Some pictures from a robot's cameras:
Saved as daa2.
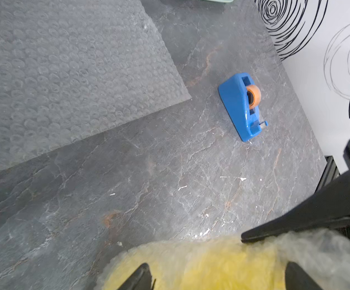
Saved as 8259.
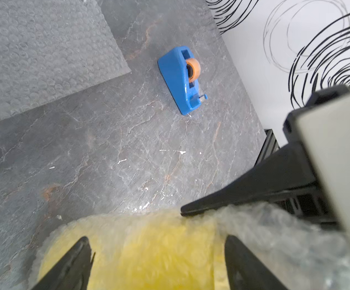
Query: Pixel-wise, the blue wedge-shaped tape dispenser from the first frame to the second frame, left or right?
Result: left
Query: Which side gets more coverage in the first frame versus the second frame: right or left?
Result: left
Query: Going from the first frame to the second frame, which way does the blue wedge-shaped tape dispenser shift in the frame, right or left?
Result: left
